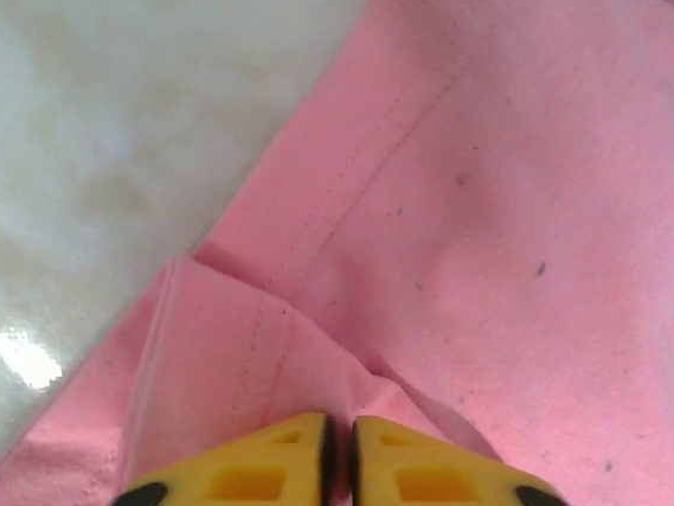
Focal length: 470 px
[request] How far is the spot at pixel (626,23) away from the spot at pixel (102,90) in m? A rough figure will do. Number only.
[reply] 0.12
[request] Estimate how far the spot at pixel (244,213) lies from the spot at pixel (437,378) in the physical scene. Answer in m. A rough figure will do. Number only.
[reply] 0.06
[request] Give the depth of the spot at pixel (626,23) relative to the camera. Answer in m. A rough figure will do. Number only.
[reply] 0.11
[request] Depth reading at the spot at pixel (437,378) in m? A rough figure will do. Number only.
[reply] 0.11
